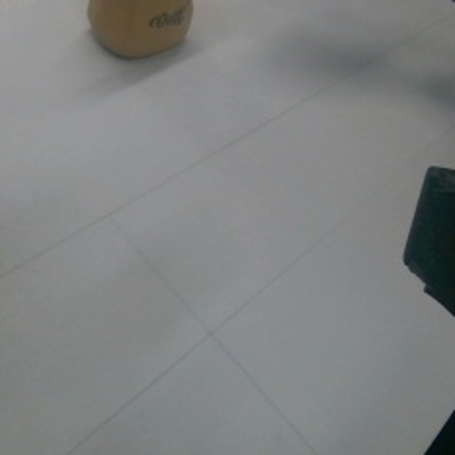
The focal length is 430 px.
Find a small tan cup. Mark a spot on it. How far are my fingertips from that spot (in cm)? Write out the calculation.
Where the fingertips would meet: pixel (188, 202), depth ≈ 10.8 cm
Small tan cup: pixel (139, 18), depth ≈ 31.2 cm
Ahead = object depth − fingertip depth = 31.2 − 10.8 = 20.4 cm
Right of the fingertips ≈ -2.7 cm
Down from the fingertips ≈ -14.5 cm
Distance = √(ahead² + right² + down²) = √(20.4² + (-2.7)² + (-14.5)²) = 25.2 cm
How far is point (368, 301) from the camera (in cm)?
24.8
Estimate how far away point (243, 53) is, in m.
0.368
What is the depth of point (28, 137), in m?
0.284
